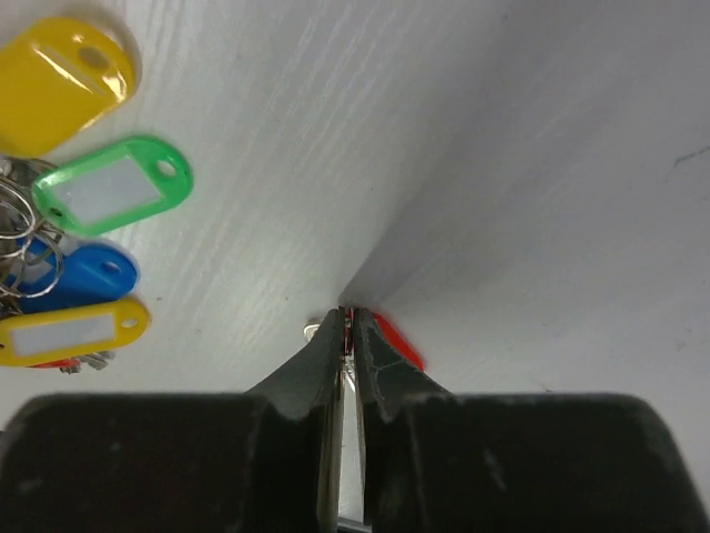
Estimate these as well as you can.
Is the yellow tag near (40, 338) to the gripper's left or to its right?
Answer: Left
